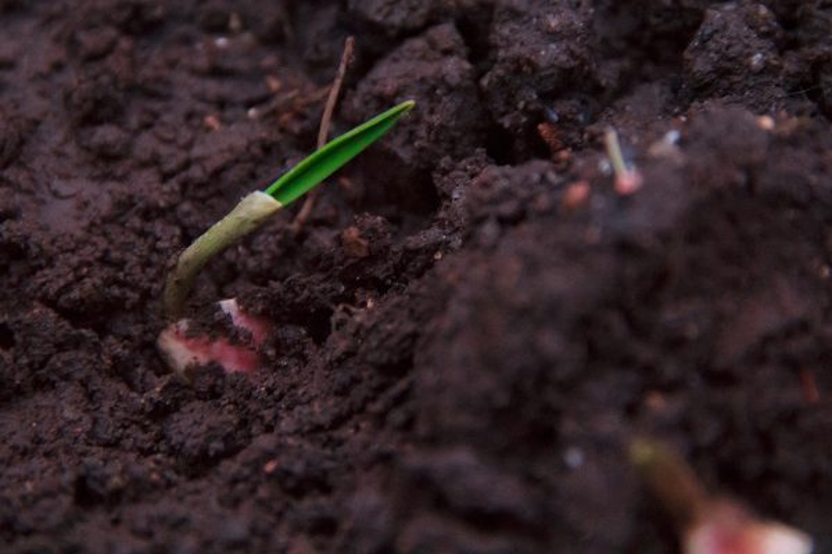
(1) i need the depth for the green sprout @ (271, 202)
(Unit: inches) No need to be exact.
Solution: Around 8 inches.
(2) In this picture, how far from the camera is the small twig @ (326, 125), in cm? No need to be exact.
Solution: The camera is 23 centimeters from the small twig @ (326, 125).
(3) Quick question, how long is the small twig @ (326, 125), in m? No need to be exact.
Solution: Roughly 0.03 meters.
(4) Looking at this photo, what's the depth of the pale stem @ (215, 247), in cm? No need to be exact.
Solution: The camera is 21 centimeters from the pale stem @ (215, 247).
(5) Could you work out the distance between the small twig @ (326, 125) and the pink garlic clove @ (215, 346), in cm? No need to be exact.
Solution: About 4 centimeters.
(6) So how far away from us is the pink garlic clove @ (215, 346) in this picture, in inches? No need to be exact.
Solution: Depth: 8 inches.
